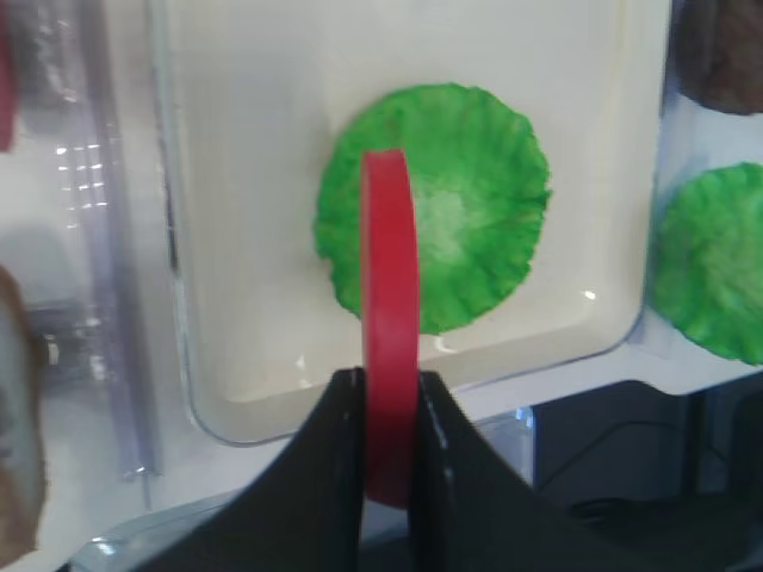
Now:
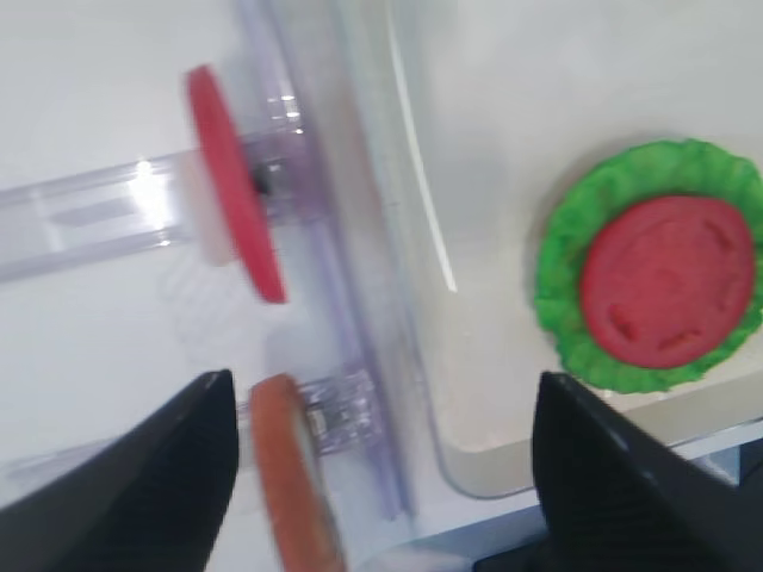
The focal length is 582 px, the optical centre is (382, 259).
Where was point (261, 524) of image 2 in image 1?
out of view
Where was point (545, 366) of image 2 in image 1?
[330, 310]
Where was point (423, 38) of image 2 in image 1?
out of view
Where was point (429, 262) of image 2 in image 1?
[207, 178]
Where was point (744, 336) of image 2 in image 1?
[512, 287]
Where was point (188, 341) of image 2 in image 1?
out of view
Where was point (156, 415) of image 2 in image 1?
on the gripper
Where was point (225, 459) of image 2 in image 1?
on the gripper
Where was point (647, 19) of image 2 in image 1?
out of view
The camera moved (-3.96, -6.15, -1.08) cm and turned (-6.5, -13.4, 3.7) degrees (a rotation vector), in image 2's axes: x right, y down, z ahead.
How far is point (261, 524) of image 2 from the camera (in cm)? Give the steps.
Same point in image 1: out of view, so can't triangulate
Depth by eye ~ 28.8 cm
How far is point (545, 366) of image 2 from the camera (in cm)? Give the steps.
Same point in image 1: (330, 310)
Lens distortion: small
Corrected for the turn = (330, 310) rotated by (6.5, 13.4, -3.7) degrees = (468, 243)
Shift in y = 243 - 366 = -123 px
Pixels from centre = 243 - 259 = -16 px
Depth = (focal length * move down - pixels from centre * move ahead) / shift = (582 * (-6.15) - (-16) * (-1.08)) / (-123) = (-3579.3 - 17.28) / (-123) = -3596.58 / (-123) = 29.2 cm
